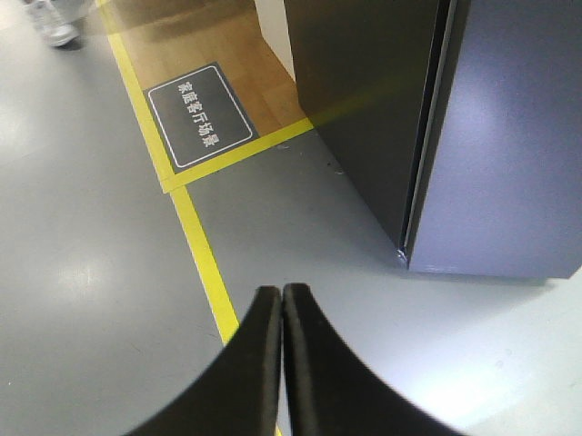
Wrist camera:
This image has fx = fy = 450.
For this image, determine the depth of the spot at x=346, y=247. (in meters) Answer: 1.203 m.
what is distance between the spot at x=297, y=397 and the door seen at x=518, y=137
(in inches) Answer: 28.5 in.
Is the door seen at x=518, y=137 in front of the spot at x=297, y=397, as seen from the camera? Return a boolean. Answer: False
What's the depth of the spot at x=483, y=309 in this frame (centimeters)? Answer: 106.5 cm.
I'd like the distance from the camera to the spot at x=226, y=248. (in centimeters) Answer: 126.6 cm.
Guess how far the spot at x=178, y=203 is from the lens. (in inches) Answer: 54.0 in.
